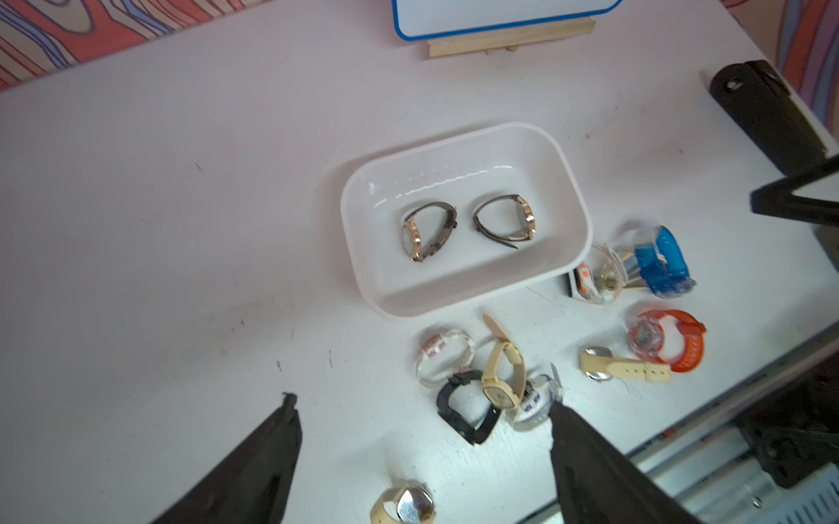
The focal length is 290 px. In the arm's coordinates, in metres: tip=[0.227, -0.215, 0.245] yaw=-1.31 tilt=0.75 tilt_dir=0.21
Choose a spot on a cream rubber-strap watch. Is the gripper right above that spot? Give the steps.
Cream rubber-strap watch: at (636, 369)
Where the gripper would land: (409, 369)
Offset right in the picture ≈ 0.215 m
Offset up in the picture ≈ 0.003 m
Picture right, in the arm's axes = (cos(yaw), sin(yaw)) = (cos(-1.31), sin(-1.31)) = (0.258, -0.966)
Picture up, in the arm's axes = (-sin(yaw), cos(yaw)) = (0.966, 0.258)
Move = offset right × picture right + offset up × picture up = 0.215 × (0.258, -0.966) + 0.003 × (0.966, 0.258) = (0.058, -0.207) m
New position = tip + move = (0.227, -0.215) + (0.058, -0.207) = (0.285, -0.422) m
Length of the move = √(0.058² + (-0.207)²) = 0.215 m
Lined up (within 0.02 m)? 0.215 ≥ 0.02, so no
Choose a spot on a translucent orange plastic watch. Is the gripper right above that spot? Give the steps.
Translucent orange plastic watch: at (689, 345)
Where the gripper would land: (409, 369)
Offset right in the picture ≈ 0.316 m
Offset up in the picture ≈ 0.023 m
Picture right, in the arm's axes = (cos(yaw), sin(yaw)) = (cos(-1.31), sin(-1.31)) = (0.258, -0.966)
Picture up, in the arm's axes = (-sin(yaw), cos(yaw)) = (0.966, 0.258)
Move = offset right × picture right + offset up × picture up = 0.316 × (0.258, -0.966) + 0.023 × (0.966, 0.258) = (0.104, -0.299) m
New position = tip + move = (0.227, -0.215) + (0.104, -0.299) = (0.331, -0.514) m
Length of the move = √(0.104² + (-0.299)²) = 0.317 m
Lined up (within 0.02 m)? 0.317 ≥ 0.02, so no
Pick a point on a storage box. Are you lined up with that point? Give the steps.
Storage box: at (458, 280)
Where the gripper would land: (409, 369)
Offset right in the picture ≈ 0.056 m
Offset up in the picture ≈ 0.093 m
Picture right, in the arm's axes = (cos(yaw), sin(yaw)) = (cos(-1.31), sin(-1.31)) = (0.258, -0.966)
Picture up, in the arm's axes = (-sin(yaw), cos(yaw)) = (0.966, 0.258)
Move = offset right × picture right + offset up × picture up = 0.056 × (0.258, -0.966) + 0.093 × (0.966, 0.258) = (0.104, -0.030) m
New position = tip + move = (0.227, -0.215) + (0.104, -0.030) = (0.331, -0.245) m
Length of the move = √(0.104² + (-0.030)²) = 0.108 m
Lined up (within 0.02 m)? 0.108 ≥ 0.02, so no
